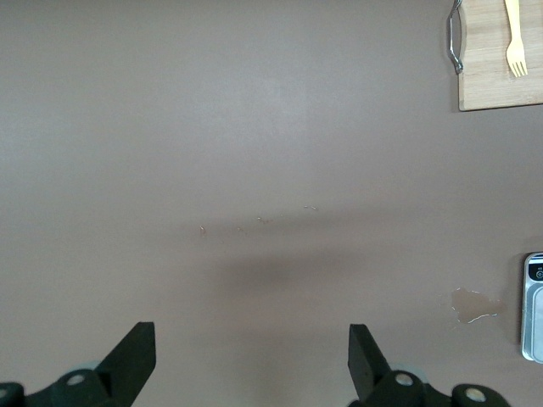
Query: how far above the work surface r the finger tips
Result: Roughly 41.3 cm.
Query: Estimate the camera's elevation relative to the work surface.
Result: Roughly 56.4 cm.
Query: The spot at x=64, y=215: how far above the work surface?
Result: Roughly 0.0 cm.
